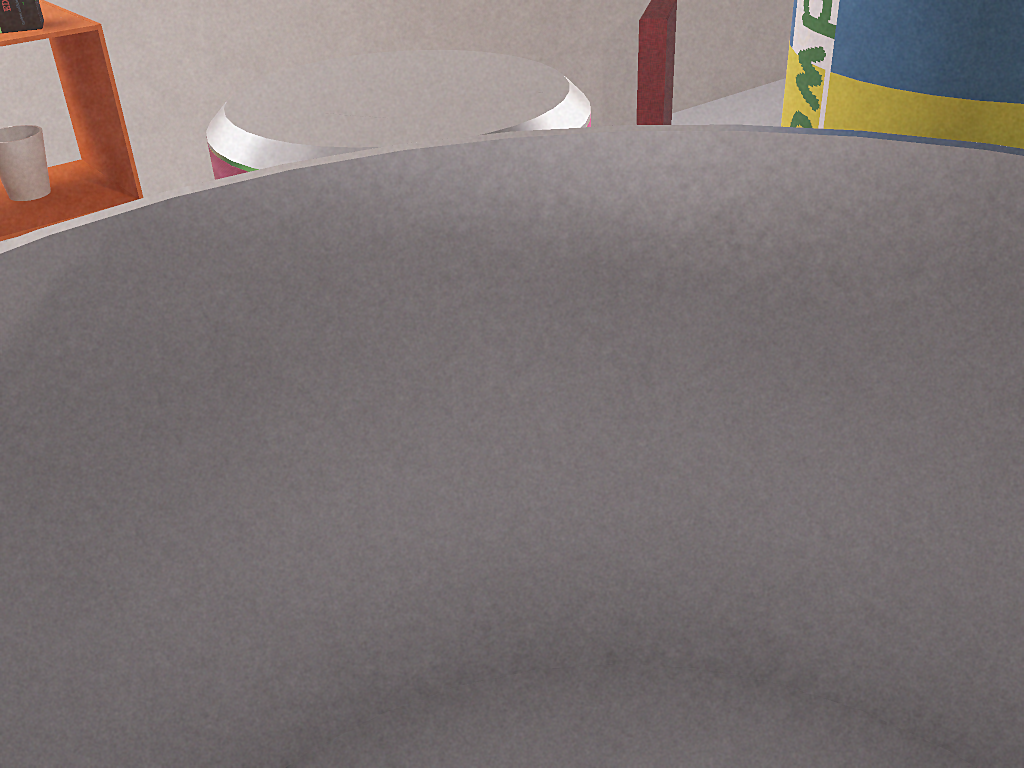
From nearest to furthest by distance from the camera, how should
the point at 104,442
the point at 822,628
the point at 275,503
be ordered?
the point at 104,442 < the point at 275,503 < the point at 822,628

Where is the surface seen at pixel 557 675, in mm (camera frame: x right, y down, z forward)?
(9, 60, 205)

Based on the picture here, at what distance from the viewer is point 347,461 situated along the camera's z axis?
16.9 cm

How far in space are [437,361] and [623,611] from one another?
2.71 inches

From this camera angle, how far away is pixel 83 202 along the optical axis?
127.1cm

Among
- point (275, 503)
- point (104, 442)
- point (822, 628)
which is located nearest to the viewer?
point (104, 442)

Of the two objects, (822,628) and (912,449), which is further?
(822,628)

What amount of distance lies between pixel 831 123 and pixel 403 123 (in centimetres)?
7.4

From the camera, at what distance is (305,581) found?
17.5cm

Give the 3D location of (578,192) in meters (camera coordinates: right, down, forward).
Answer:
(0.010, -0.030, 0.156)

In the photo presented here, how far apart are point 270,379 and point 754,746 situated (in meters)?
0.113

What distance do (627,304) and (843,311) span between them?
0.034 m

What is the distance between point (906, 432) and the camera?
164 mm

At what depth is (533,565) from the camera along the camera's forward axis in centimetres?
19.3

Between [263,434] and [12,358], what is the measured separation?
0.135 ft

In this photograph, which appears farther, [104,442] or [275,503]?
[275,503]

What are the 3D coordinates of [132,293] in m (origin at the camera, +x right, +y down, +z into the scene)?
(-0.051, -0.012, 0.136)

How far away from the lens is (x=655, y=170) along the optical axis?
154 millimetres

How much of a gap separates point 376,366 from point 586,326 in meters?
0.035

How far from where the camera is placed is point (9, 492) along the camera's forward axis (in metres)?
0.130

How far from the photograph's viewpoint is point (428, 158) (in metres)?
0.150

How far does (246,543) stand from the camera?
0.164 m

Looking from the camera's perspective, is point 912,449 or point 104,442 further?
point 912,449
